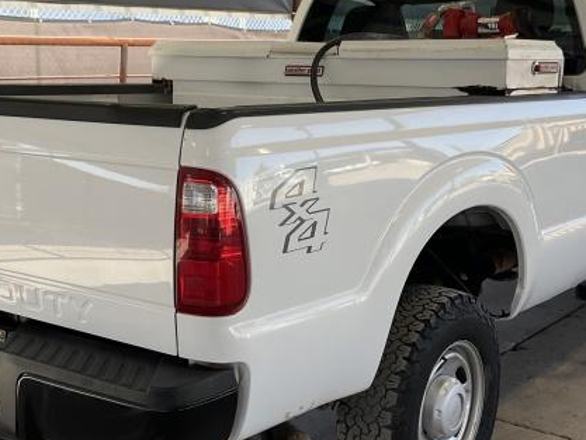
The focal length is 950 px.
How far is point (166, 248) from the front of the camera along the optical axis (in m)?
2.26

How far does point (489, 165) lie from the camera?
3162 millimetres

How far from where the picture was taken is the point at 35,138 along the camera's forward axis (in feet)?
8.13

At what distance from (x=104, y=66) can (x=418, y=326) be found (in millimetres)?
6946

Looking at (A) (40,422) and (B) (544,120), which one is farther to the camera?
(B) (544,120)

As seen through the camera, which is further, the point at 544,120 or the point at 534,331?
the point at 534,331

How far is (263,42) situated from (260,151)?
2.01 m

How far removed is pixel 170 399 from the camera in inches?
86.9

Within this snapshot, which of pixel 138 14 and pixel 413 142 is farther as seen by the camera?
pixel 138 14

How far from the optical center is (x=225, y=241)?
2.23 metres

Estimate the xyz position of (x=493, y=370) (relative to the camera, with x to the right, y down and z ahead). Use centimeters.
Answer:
(71, 53, 335)

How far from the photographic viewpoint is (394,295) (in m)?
2.77

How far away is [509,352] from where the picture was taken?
500 cm

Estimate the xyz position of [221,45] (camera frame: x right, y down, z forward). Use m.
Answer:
(-0.32, -0.79, 4.29)

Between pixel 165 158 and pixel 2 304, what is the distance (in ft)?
2.43

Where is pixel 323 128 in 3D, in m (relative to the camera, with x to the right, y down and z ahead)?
(0.08, -0.24, 2.47)

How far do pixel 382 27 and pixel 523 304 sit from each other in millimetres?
1902

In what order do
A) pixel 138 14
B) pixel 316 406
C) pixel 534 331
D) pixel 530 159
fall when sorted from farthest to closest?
1. pixel 138 14
2. pixel 534 331
3. pixel 530 159
4. pixel 316 406

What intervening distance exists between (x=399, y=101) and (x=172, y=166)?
836 millimetres

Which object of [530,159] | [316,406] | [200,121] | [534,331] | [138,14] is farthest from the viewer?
[138,14]

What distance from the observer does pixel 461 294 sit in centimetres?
315

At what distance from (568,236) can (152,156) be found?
2.11 m

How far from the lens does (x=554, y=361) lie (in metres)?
4.85
